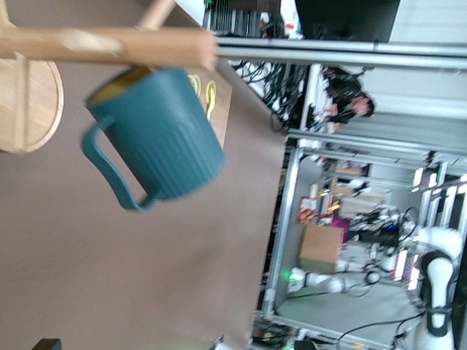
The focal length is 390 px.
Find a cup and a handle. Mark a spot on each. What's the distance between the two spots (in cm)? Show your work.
Cup: pixel (148, 112), depth ~ 27.3 cm
Handle: pixel (91, 149), depth ~ 27.7 cm
Offset in the image plane ~ 4.9 cm
Depth offset = 27.7 - 27.3 = 0.4 cm
Total distance = sqrt(offset in the image plane**2 + depth offset**2) = sqrt(4.9**2 + 0.4**2) = 4.9 cm
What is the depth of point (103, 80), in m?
0.605
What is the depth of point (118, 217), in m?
0.712
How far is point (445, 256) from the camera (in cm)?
114.2
